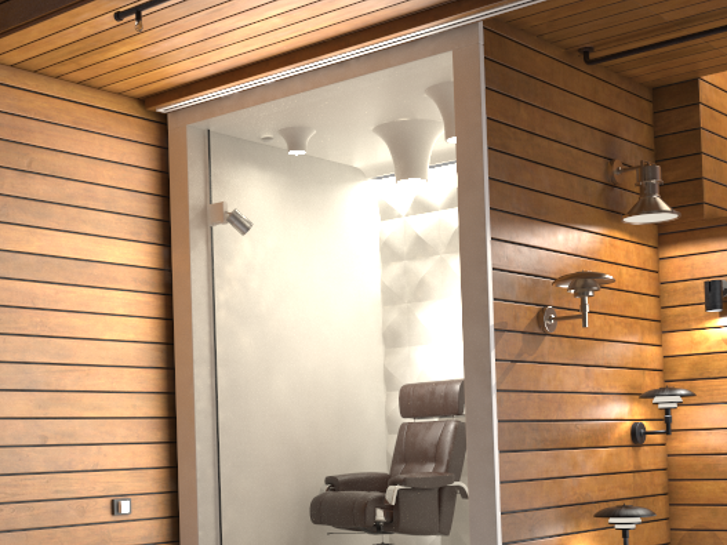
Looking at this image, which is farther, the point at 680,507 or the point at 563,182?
the point at 680,507

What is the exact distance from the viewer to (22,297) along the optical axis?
591 centimetres

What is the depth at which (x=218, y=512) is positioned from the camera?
21.2ft

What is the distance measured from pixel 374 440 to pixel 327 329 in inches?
31.6

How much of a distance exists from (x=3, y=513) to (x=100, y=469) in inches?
24.8

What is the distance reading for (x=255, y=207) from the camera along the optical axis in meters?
7.02

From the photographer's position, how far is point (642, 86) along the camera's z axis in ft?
22.3

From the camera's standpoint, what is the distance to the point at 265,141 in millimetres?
6995

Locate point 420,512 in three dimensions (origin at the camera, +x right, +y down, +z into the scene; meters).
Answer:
(0.31, 1.29, 6.48)

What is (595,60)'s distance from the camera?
20.0 ft

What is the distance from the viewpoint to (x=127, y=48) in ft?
19.2

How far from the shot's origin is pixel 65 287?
20.1 ft

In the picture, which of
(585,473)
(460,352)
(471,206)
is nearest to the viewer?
(471,206)

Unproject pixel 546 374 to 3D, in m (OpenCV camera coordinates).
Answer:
(0.85, 0.48, 5.69)

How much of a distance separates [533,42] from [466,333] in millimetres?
1462

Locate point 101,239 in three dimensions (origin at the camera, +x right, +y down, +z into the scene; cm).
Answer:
(-135, -17, 634)

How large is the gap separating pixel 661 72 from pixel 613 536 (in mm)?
2424

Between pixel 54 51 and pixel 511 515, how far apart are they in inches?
119

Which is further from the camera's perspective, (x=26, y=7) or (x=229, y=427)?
(x=229, y=427)

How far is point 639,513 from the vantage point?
549cm

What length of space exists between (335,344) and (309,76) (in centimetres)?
190

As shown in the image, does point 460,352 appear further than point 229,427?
Yes

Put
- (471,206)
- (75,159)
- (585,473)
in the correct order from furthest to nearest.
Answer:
(75,159)
(585,473)
(471,206)
